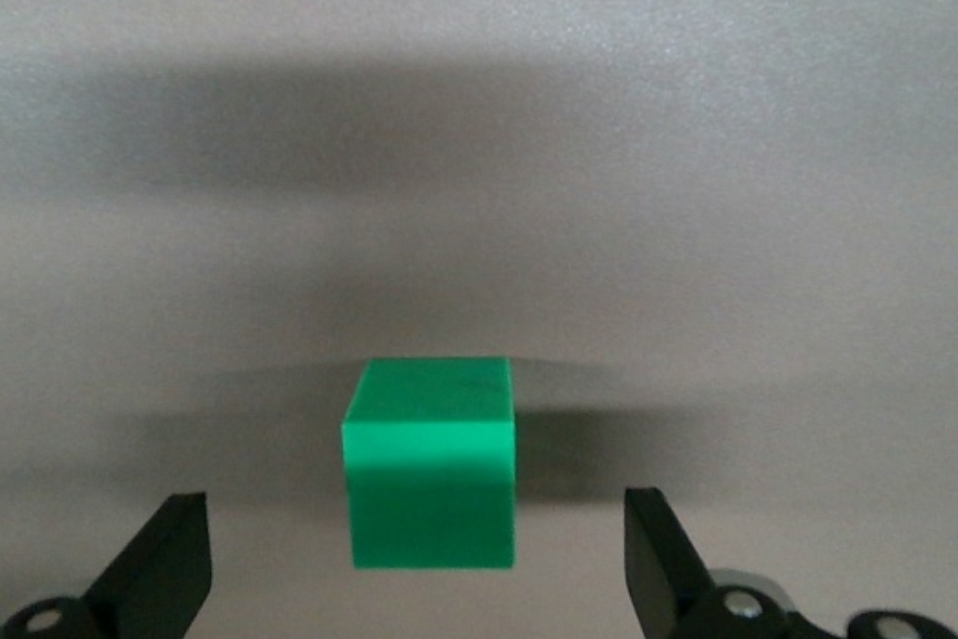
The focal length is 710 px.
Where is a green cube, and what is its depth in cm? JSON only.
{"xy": [429, 429], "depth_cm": 14.1}
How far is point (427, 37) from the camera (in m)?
0.156
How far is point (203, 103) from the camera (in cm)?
16.1
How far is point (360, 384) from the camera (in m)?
0.161
